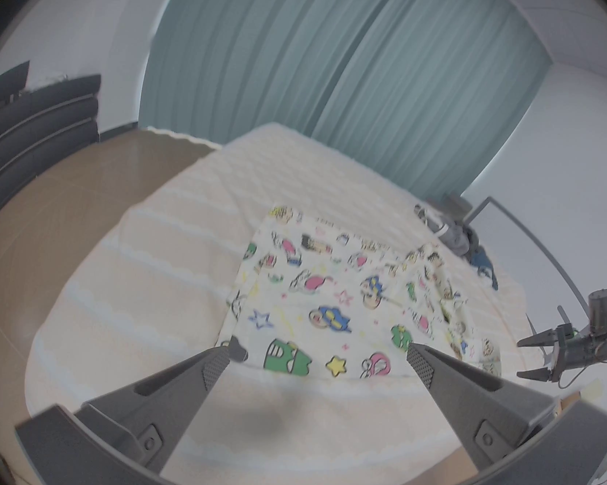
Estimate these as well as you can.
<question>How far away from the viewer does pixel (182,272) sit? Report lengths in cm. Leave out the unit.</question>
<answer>19.8</answer>
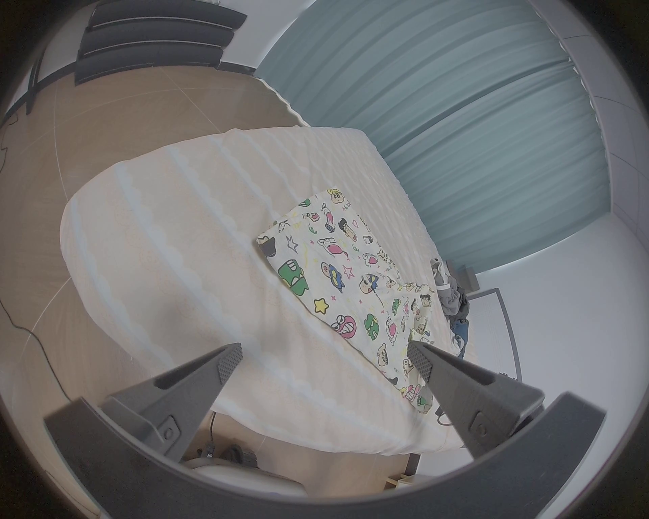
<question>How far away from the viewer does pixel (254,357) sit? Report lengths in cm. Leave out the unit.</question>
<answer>16.0</answer>
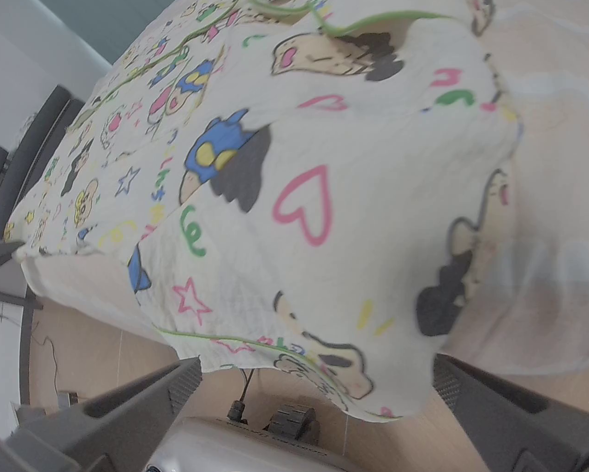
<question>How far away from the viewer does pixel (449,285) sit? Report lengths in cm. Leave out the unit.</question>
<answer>6.6</answer>
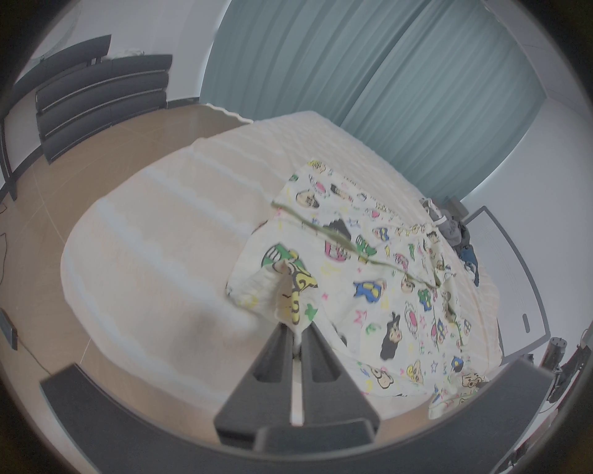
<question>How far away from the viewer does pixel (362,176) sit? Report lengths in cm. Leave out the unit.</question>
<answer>49.6</answer>
